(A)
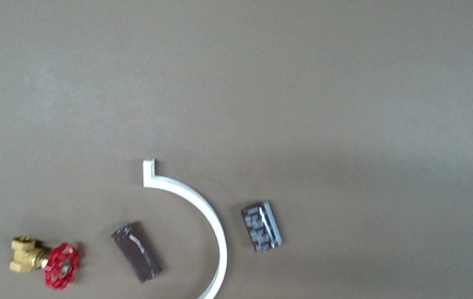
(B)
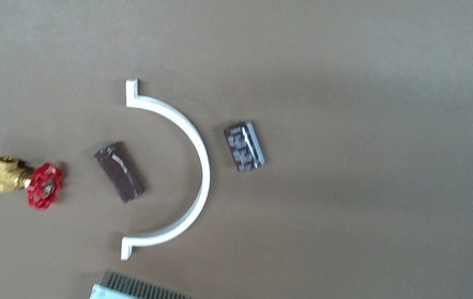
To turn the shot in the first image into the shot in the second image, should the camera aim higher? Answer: No
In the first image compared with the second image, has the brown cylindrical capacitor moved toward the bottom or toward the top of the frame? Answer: Toward the bottom
